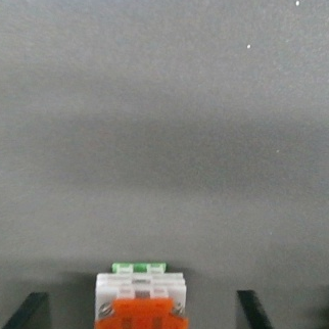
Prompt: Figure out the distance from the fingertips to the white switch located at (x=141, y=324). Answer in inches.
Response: 0.5 inches

